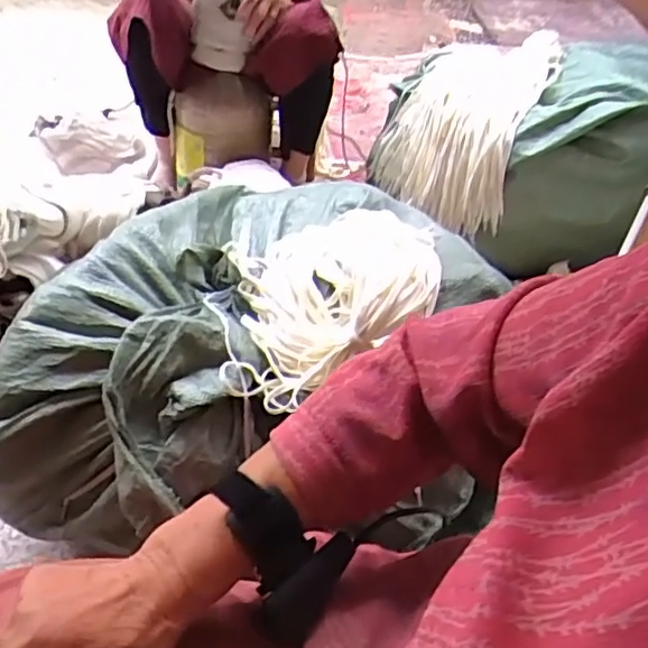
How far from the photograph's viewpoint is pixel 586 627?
0.786 ft

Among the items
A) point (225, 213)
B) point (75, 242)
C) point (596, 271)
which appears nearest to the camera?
point (596, 271)

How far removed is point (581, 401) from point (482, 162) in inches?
42.66

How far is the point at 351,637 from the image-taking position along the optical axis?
0.39m

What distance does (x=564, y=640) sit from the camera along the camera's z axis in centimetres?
24.3

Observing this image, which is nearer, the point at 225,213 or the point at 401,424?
the point at 401,424

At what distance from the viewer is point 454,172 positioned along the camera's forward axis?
1.30 meters

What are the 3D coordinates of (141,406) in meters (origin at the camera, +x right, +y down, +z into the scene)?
(-0.194, 0.088, 0.722)

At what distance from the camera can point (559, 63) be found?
1.44m

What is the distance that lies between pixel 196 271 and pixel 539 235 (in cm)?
79.0

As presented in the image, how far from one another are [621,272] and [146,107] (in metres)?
1.29

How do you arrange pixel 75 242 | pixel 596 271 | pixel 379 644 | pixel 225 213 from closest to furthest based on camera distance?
pixel 596 271 < pixel 379 644 < pixel 225 213 < pixel 75 242

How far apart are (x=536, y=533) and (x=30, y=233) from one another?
0.99 m

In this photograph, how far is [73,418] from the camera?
735 mm

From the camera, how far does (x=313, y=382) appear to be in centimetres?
71.6

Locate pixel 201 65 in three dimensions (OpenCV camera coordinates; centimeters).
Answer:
(-24.6, -51.9, 137.4)

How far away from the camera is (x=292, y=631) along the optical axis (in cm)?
39.8

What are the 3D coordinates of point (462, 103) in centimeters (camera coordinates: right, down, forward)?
(26.8, -42.7, 131.2)

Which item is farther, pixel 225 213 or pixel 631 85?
pixel 631 85

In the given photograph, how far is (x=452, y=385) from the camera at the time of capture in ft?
1.27

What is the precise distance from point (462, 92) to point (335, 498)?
1111mm

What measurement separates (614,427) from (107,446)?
0.59 m
